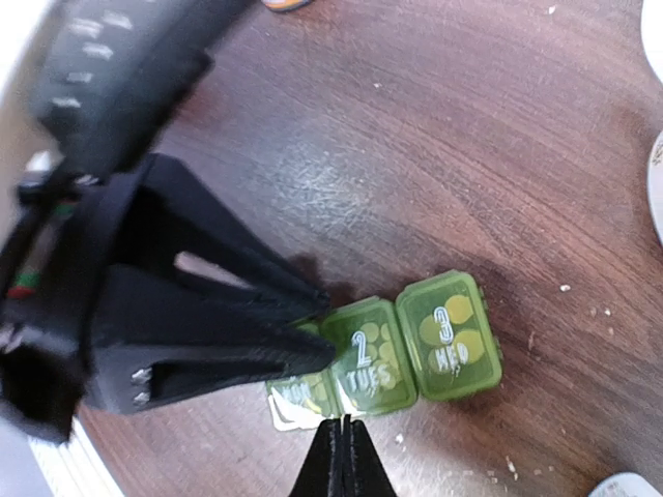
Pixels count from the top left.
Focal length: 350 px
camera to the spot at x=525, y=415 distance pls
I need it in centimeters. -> Roughly 11.3 cm.
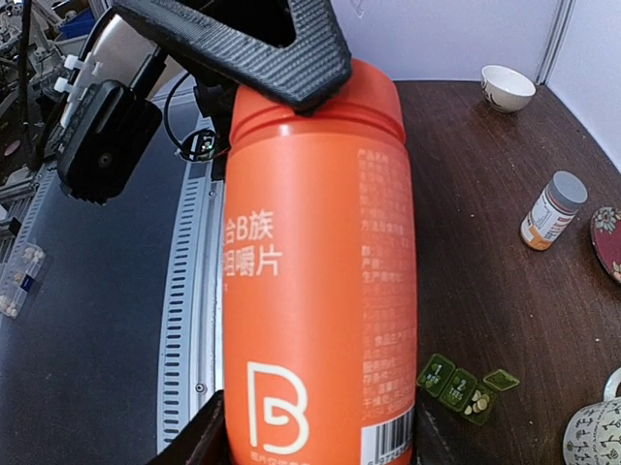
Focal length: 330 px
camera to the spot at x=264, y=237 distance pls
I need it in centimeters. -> Roughly 6.5 cm.
